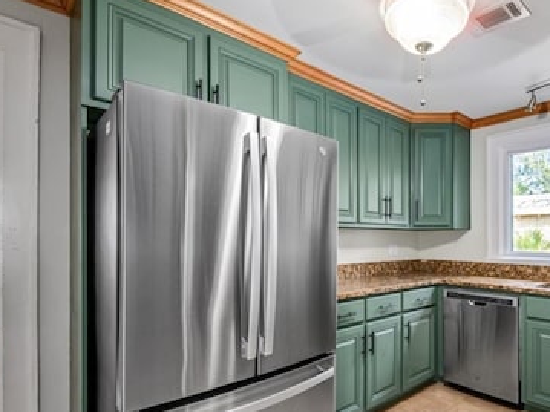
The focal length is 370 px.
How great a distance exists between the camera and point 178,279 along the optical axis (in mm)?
1406

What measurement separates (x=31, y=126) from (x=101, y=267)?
0.84 m

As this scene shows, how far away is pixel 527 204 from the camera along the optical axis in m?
2.95

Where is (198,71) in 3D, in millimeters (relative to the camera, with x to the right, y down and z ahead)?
(-332, -641, 2047)

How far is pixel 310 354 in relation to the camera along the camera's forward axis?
5.54 ft

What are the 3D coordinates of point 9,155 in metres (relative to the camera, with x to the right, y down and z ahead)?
(-1.12, -0.20, 2.01)

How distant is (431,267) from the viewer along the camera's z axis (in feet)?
11.7

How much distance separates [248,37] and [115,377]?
1752 mm

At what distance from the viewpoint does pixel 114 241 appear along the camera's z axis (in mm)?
1419

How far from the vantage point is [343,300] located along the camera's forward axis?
2.23 meters

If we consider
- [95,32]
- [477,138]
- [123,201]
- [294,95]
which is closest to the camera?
[123,201]

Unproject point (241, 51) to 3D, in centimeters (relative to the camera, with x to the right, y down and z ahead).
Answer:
(-14, -81, 219)

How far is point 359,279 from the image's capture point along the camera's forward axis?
10.2 feet

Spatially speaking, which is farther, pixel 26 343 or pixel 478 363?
pixel 478 363

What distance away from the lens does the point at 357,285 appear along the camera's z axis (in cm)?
268

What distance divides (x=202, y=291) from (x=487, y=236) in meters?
2.80

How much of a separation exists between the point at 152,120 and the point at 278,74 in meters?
1.10

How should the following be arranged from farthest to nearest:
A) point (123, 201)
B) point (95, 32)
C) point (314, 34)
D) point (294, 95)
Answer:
point (294, 95), point (314, 34), point (95, 32), point (123, 201)

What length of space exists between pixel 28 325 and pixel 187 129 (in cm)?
124

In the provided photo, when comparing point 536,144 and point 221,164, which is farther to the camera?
point 536,144

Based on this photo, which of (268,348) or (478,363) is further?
(478,363)

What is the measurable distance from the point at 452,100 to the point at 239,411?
2.76m

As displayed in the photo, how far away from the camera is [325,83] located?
2753 mm
